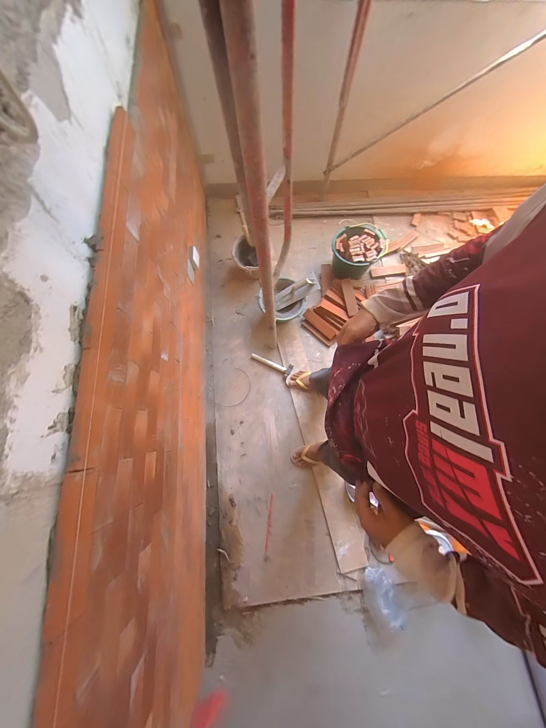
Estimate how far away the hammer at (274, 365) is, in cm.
142.8
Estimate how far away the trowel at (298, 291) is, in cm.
137.6
